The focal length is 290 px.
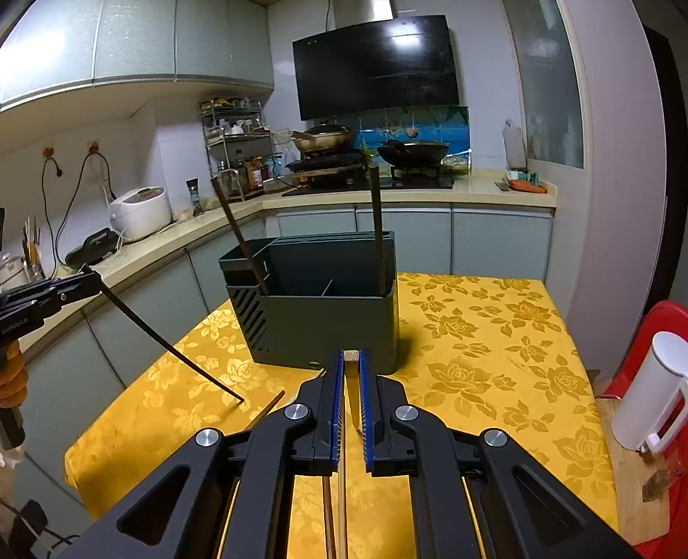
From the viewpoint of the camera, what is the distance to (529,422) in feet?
0.760

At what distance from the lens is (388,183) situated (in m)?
1.149

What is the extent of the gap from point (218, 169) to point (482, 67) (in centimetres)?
151.8

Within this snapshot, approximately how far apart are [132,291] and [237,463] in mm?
866

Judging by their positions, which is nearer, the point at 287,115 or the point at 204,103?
the point at 204,103

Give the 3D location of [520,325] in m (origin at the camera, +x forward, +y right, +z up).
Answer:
(0.383, 0.278, -0.070)

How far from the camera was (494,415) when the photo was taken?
0.254m

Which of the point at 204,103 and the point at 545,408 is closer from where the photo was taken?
the point at 545,408

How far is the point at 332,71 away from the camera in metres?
1.211

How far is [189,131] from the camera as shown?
1.174 m

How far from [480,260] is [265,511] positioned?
107.9cm

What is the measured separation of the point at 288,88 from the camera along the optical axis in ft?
4.757

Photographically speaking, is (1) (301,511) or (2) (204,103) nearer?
(1) (301,511)

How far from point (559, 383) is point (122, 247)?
56.68 inches

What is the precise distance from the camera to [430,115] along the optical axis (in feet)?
4.171

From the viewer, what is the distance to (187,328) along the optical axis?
0.884 m

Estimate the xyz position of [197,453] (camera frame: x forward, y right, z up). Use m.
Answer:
(0.051, -0.035, -0.040)

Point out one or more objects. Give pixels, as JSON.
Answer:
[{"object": "white kettle", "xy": [659, 392]}, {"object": "pale wooden chopstick", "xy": [352, 392]}]
